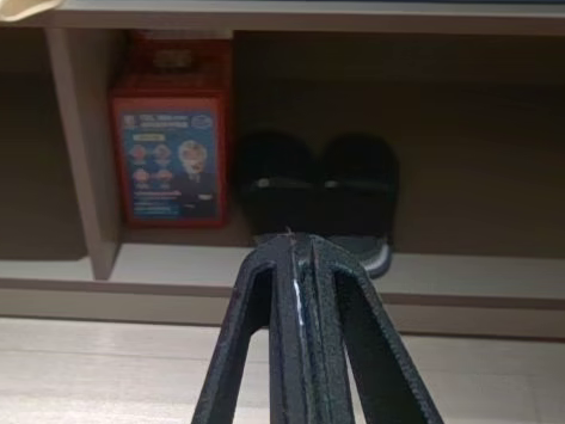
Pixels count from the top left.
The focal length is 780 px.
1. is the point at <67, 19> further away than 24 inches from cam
yes
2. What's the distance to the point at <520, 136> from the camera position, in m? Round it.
The depth is 1.23 metres.
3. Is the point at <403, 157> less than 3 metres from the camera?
yes
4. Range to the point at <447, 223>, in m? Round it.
The camera is 1.06 metres from the point at <447, 223>.
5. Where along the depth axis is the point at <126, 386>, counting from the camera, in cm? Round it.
Looks like 92 centimetres.
